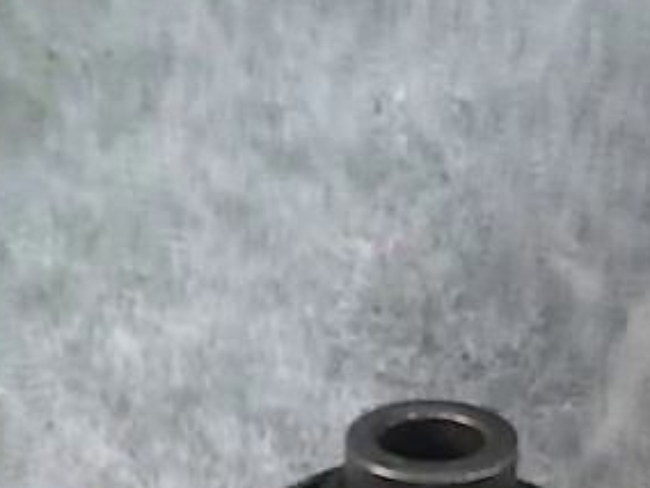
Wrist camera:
The camera sees the spot at x=625, y=244 at a depth of 12.9 cm.
The distance of the spot at x=24, y=303 from the spot at x=378, y=353 is about 4.6 cm.
Relative to the camera, the spot at x=24, y=303 sits at a depth of 14.3 cm.
The camera is separated from the spot at x=532, y=365 by 13.2 cm.
The distance between the camera and the spot at x=378, y=353 comes out to 13.5 cm.
The camera sees the spot at x=550, y=207 at a depth of 13.1 cm.
